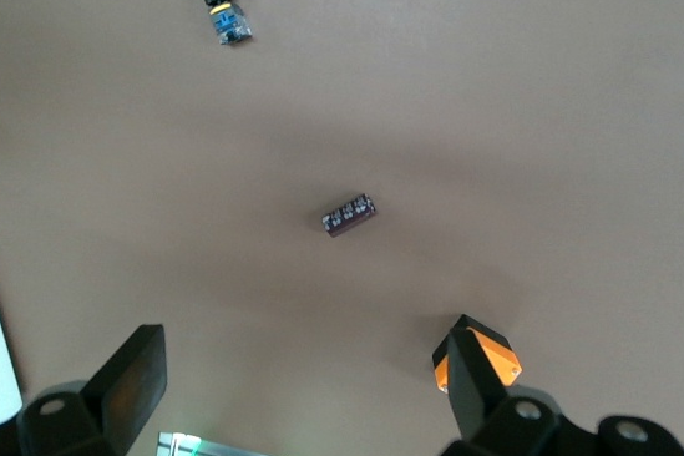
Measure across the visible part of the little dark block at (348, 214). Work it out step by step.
True span ~ 6.5 cm
Endpoints: (324, 229), (371, 202)
Apparent span = sqrt((371 - 324)**2 + (229 - 202)**2) = 54 px
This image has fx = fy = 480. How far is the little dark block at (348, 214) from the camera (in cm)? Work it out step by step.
Depth = focal length * true span / apparent span = 480 * 6.5 / 54 = 57.8 cm
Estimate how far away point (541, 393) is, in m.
0.648
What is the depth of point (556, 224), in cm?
59.7
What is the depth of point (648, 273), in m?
0.605
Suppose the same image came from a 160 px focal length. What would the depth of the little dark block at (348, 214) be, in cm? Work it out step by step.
Depth = focal length * true span / apparent span = 160 * 6.5 / 54 = 19.3 cm
